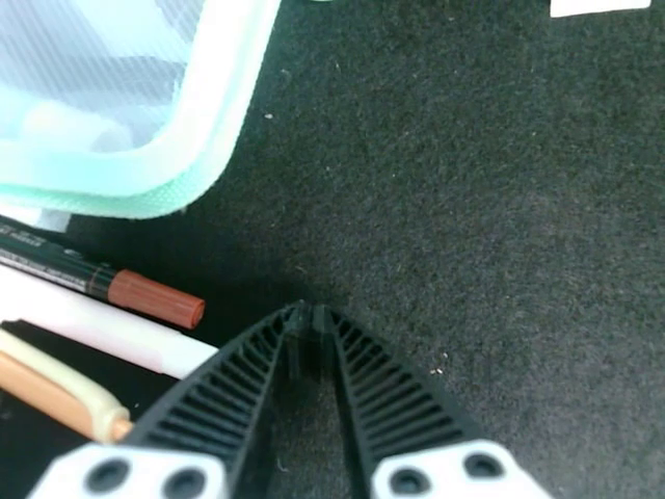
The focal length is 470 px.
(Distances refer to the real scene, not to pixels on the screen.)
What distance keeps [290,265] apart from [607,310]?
107mm

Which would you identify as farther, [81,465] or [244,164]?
[244,164]

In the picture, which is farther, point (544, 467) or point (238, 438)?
point (544, 467)

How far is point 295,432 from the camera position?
0.155 metres

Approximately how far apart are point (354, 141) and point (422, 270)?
51 millimetres

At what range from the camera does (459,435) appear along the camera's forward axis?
0.290 feet

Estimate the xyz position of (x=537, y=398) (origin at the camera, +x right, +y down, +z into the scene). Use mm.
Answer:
(64, 49, 153)

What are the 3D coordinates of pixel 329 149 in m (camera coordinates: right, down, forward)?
(-0.005, -0.035, 0.165)

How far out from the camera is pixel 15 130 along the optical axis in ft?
0.511

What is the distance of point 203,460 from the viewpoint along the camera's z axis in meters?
0.077

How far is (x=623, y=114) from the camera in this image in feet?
0.536

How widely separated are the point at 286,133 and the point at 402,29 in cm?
5.7

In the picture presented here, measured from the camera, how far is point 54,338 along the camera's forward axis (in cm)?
15.4

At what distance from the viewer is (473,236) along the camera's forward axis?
0.525 feet

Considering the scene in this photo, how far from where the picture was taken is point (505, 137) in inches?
6.45

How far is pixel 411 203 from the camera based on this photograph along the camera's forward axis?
0.162 metres

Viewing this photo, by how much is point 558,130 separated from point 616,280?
0.055 meters

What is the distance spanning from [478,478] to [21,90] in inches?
7.11

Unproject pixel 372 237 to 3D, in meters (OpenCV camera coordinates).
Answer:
(0.010, -0.004, 0.161)

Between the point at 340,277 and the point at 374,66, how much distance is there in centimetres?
7.7

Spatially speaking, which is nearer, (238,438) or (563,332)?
(238,438)
